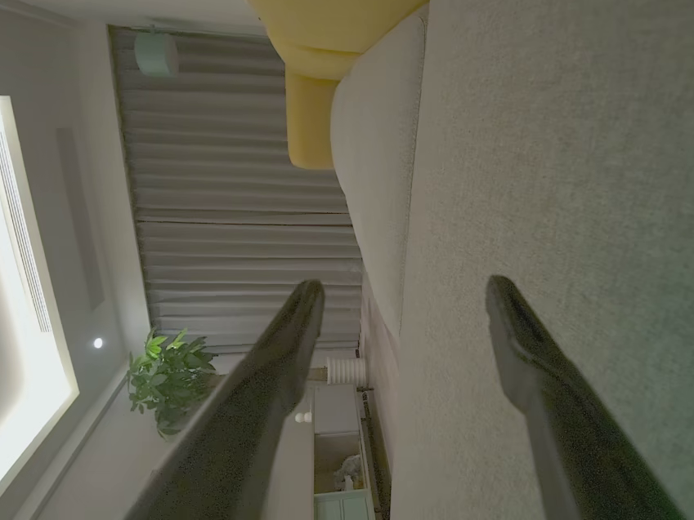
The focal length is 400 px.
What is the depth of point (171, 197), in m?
3.465
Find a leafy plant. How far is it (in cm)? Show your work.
Position in the image: (172, 371)
Endpoints: (139, 411), (198, 337)
Span in the image = √((198 − 139)² + (411 − 337)²) = 95 px
Physical span ≈ 71.7 cm
Depth = focal length × physical span / span in the image = 400 × 71.7 / 95 = 301.9 cm
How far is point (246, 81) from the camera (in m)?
3.264
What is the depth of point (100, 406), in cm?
327.0
